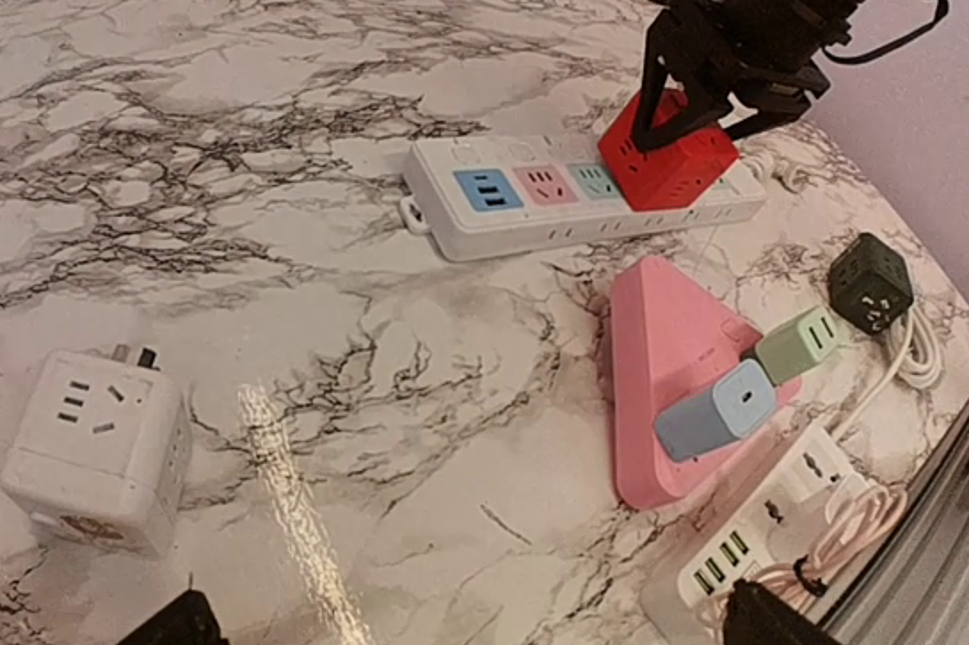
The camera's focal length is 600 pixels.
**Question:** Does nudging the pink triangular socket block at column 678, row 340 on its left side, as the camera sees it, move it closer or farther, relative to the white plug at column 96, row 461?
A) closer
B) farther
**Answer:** B) farther

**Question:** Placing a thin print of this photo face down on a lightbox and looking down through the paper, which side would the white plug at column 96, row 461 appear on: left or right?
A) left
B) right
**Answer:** B) right

